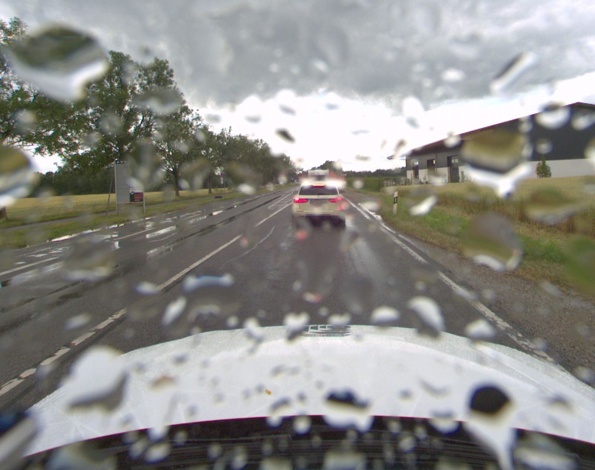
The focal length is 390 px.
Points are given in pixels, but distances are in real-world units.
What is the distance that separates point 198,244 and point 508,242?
6.95 metres

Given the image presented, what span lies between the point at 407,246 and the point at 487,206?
10.4 meters

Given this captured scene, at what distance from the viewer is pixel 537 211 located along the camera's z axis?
13.0 meters

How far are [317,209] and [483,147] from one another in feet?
170

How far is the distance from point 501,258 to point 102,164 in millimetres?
31735

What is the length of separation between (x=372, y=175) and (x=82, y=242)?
165 feet

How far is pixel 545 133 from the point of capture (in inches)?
1985

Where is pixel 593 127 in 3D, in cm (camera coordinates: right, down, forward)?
(4021, -1430, 5005)

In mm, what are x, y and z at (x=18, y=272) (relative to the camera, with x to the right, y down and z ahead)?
(-5327, 670, 7976)

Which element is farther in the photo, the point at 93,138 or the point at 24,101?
the point at 93,138

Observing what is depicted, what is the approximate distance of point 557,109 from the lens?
50.0 metres

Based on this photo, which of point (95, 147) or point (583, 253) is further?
point (95, 147)

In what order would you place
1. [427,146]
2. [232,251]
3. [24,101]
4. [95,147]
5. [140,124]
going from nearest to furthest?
1. [232,251]
2. [24,101]
3. [95,147]
4. [140,124]
5. [427,146]

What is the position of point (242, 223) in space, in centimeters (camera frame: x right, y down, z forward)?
(-196, -47, 1453)

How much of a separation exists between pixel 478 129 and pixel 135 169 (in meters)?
44.0

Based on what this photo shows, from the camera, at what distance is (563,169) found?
50998 mm

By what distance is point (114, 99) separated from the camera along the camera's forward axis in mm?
29267

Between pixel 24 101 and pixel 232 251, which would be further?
pixel 24 101

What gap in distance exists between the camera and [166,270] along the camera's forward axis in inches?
280

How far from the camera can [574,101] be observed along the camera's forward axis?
48787mm

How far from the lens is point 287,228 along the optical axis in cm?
1240

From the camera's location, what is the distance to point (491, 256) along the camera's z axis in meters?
7.10

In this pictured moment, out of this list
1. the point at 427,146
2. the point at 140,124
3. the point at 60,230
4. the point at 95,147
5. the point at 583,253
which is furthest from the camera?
the point at 427,146
